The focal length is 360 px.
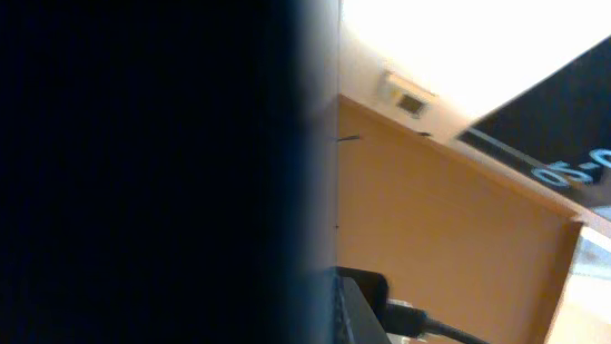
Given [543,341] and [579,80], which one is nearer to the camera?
[579,80]

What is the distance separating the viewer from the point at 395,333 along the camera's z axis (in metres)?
0.188

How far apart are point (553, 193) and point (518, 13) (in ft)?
2.250

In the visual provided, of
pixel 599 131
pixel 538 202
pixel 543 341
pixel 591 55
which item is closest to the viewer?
pixel 591 55

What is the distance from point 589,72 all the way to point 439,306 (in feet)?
2.040

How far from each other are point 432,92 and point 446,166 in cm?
25.8

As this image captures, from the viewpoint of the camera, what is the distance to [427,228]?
0.929 meters

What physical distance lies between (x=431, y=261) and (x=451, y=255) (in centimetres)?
5.7

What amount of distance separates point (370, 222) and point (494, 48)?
0.503 meters

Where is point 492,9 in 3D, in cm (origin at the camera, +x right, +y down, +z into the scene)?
(27.6, -24.0, 51.3)

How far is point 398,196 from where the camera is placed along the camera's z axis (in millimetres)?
939

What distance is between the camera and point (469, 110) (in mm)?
782

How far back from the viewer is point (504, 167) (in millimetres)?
966

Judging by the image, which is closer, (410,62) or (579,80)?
(579,80)

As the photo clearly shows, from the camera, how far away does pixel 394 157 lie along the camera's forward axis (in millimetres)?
958

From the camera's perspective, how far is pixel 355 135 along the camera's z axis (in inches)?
37.95

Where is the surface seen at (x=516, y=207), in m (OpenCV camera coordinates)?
(0.582, 0.098, 0.959)

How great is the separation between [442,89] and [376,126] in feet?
0.785

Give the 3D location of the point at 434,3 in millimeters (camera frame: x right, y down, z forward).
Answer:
(206, -269, 561)

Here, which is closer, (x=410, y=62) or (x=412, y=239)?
(x=410, y=62)

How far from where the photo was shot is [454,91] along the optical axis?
749mm

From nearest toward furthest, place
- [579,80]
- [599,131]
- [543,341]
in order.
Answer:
[579,80]
[599,131]
[543,341]

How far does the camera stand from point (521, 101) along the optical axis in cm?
68.6
